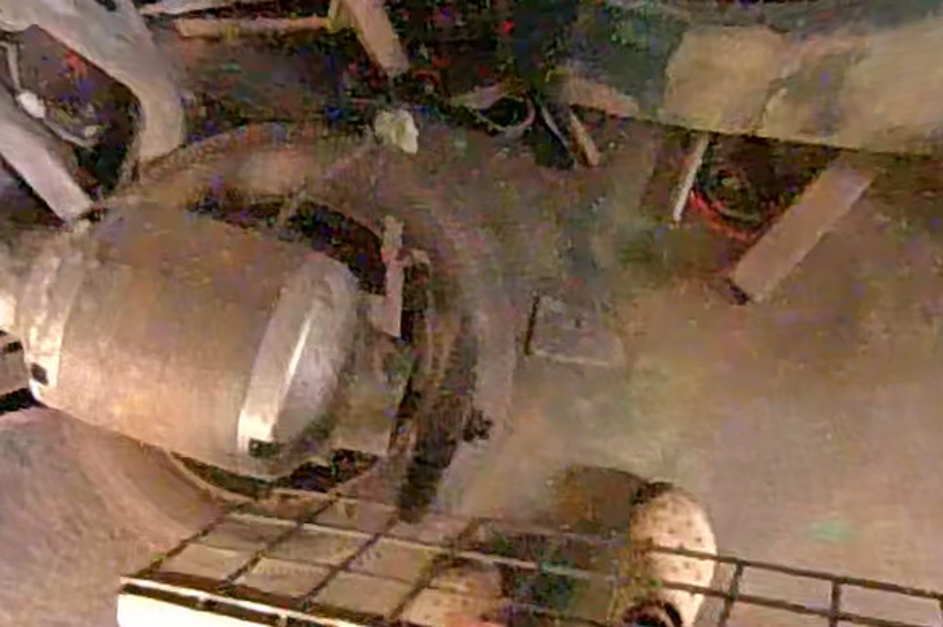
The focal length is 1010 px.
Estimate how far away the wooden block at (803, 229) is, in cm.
114.8
